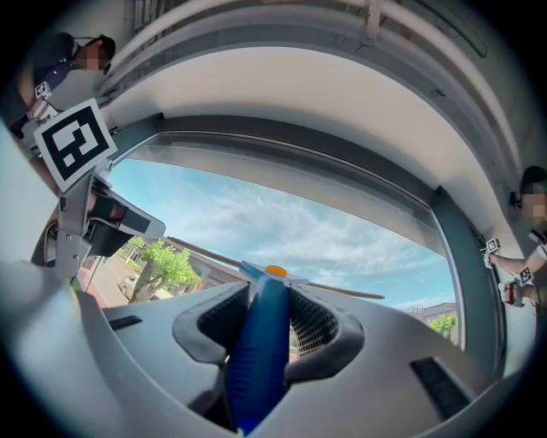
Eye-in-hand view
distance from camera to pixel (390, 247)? ~21.9 in
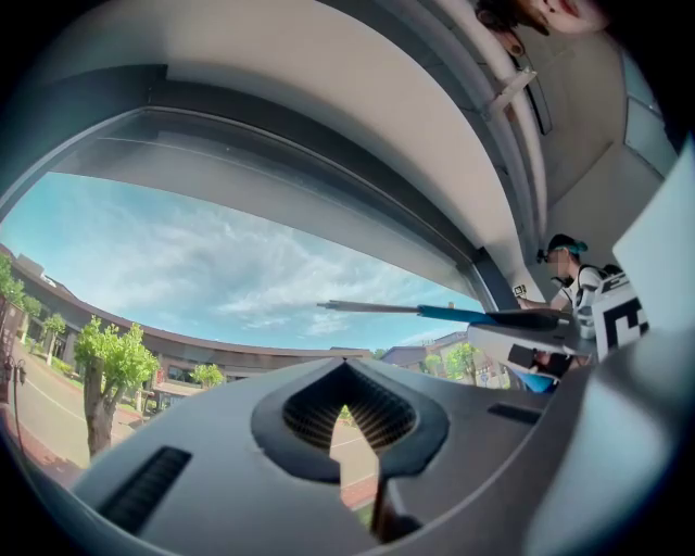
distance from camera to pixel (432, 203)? ~22.9 in
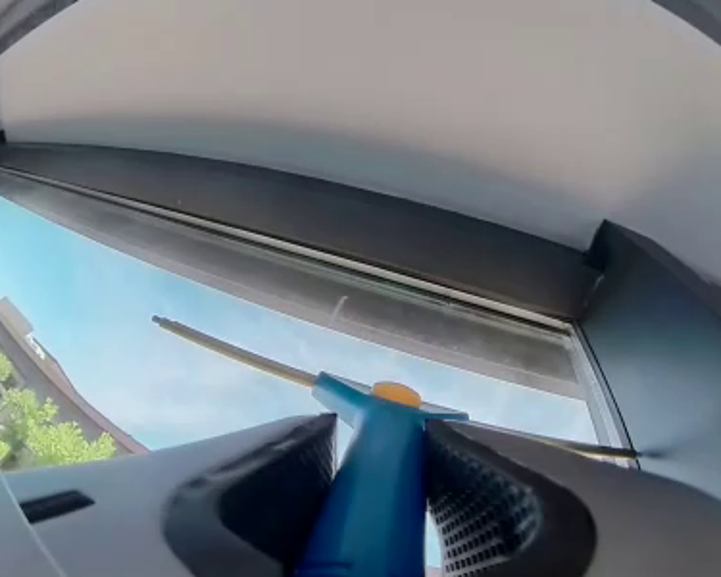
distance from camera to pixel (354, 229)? ~12.6 in
